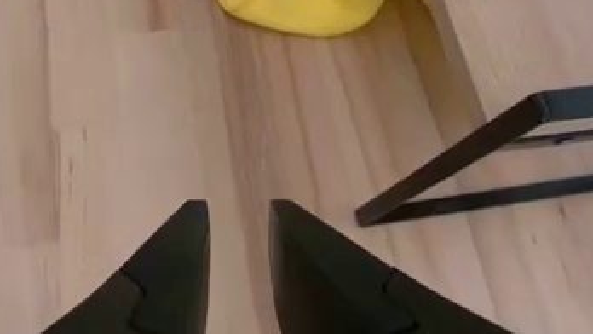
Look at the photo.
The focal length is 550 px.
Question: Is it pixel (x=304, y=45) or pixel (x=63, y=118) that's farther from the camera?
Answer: Pixel (x=304, y=45) is the farther one.

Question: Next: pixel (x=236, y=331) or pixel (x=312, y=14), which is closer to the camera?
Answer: It's pixel (x=236, y=331).

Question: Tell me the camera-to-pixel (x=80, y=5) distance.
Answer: I'd estimate 14 inches.

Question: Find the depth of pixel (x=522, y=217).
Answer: 16 inches or so.

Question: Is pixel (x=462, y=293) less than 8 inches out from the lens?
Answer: no

